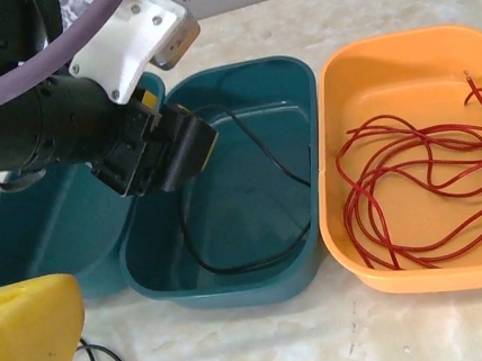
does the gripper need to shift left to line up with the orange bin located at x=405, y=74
No

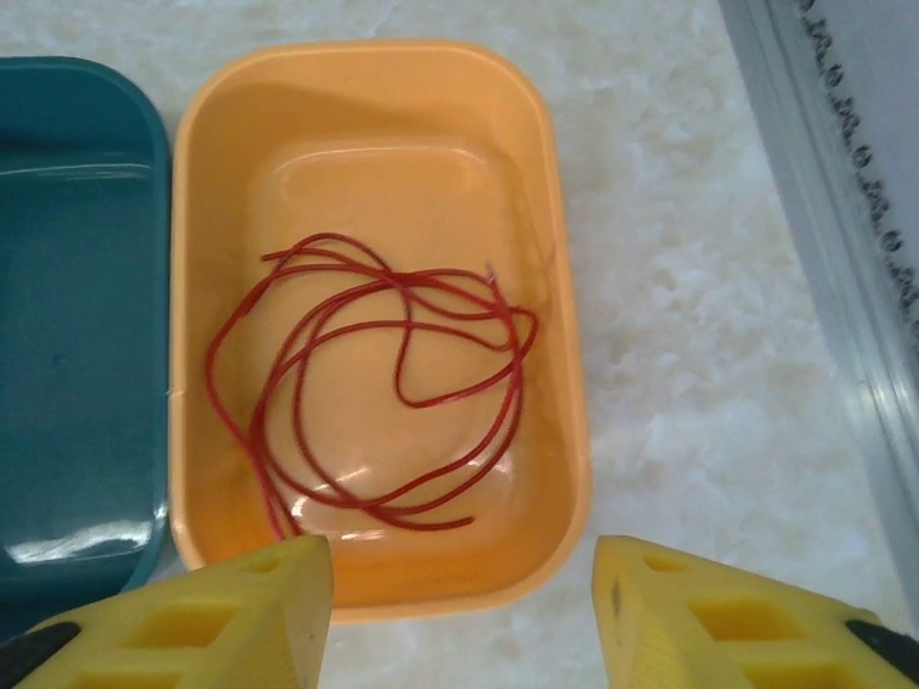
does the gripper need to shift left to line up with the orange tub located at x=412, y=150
Yes

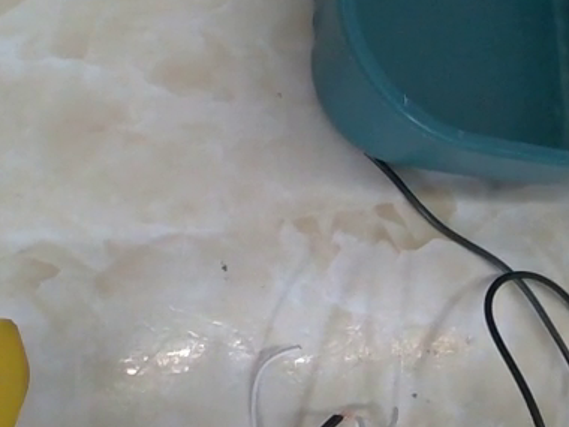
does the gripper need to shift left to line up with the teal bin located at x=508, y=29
No

